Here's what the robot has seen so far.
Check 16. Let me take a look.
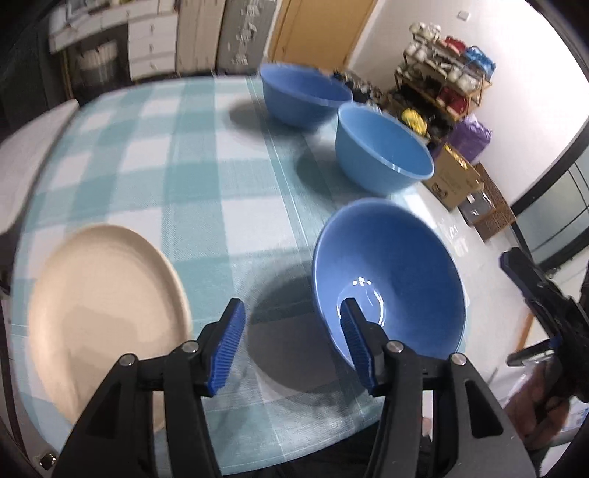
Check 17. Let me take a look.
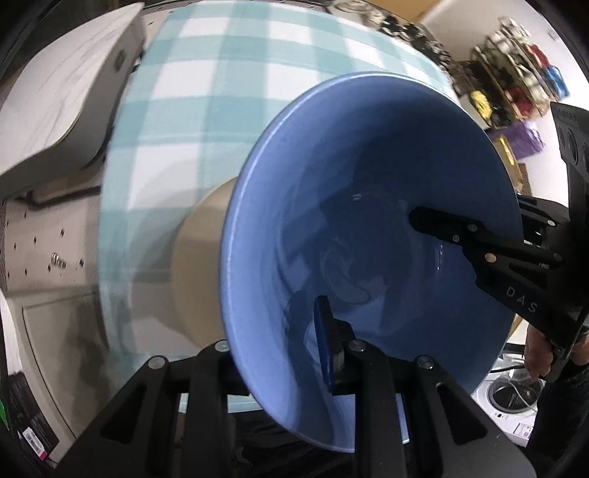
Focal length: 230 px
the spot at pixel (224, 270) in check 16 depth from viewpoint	221 mm
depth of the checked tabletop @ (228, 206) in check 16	259 mm
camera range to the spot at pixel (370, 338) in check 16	80 mm
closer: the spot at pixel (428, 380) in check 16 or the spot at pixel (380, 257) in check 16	The spot at pixel (428, 380) in check 16
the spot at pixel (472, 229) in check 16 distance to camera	1237 mm
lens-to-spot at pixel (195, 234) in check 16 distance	230 mm
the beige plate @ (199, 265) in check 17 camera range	174 mm
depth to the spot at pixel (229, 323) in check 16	93 mm
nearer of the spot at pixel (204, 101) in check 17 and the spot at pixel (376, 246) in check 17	The spot at pixel (376, 246) in check 17
